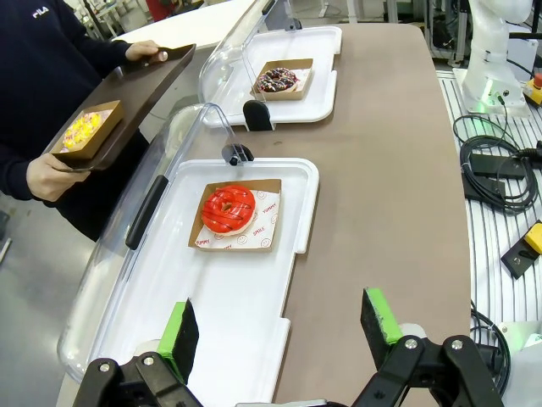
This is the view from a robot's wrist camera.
[request] Let's figure out how wide the red-iced donut near (229, 209) is. Use centimeters.
[reply] 9
[request] From the camera, how far is the white display tray near (238, 290)? Use centimeters.
[reply] 45
[request] Tell me the distance from the viewpoint to the red-iced donut near (229, 209). Use centimeters.
[reply] 50
